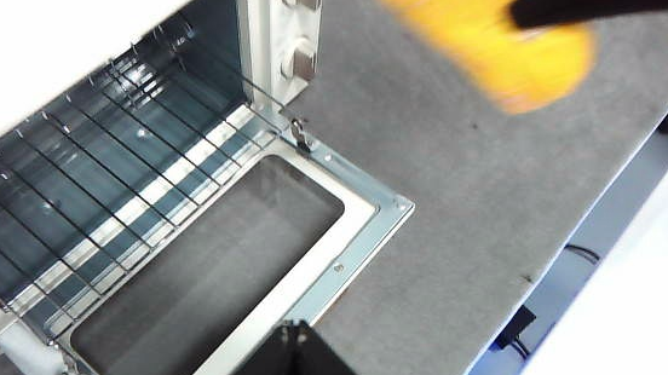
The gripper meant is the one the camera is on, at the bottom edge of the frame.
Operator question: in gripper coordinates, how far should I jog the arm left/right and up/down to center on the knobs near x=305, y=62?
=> Move the gripper 9 millimeters to the right and 40 millimeters up.
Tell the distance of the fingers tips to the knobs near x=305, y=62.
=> 383 millimeters from the fingertips.
